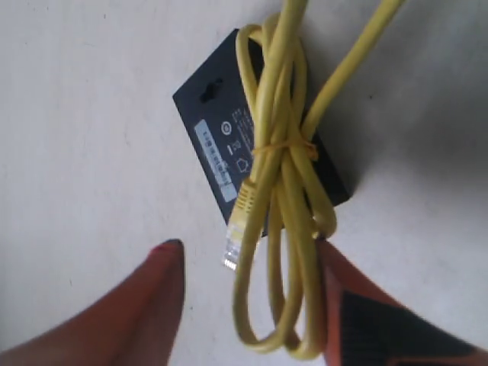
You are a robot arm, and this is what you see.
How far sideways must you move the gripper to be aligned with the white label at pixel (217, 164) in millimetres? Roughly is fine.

Around 13 millimetres left.

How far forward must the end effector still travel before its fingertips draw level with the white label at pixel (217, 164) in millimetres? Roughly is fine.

Approx. 60 millimetres.

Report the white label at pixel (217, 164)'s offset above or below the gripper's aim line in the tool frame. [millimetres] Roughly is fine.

Offset is 12 millimetres up.

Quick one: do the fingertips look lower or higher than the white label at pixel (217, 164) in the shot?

In the shot, the fingertips appear lower than the white label at pixel (217, 164).

